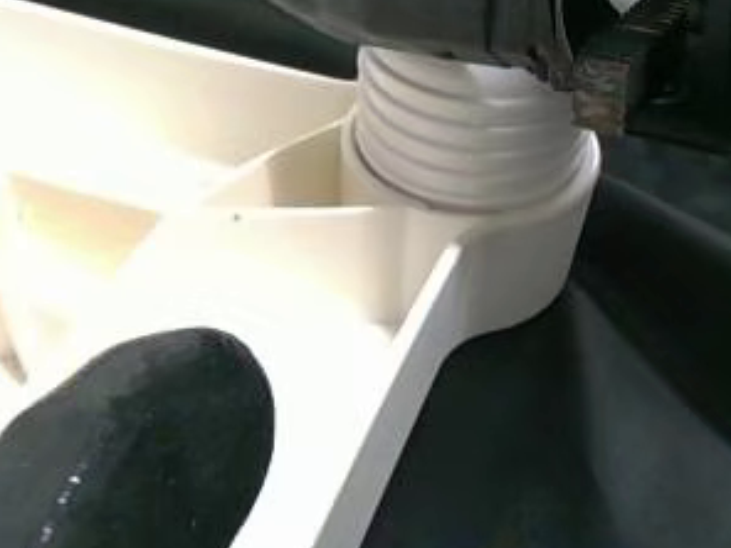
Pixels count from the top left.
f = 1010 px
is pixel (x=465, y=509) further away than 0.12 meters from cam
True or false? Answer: True
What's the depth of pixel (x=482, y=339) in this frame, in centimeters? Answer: About 23.1 centimeters.
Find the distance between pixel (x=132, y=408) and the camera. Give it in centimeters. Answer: Its depth is about 7.8 centimeters.
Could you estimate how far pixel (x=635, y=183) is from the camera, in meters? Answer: Roughly 0.268 meters from the viewpoint.
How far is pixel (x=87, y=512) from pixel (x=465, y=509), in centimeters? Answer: 13.7 centimeters
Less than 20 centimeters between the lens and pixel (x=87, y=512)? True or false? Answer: True
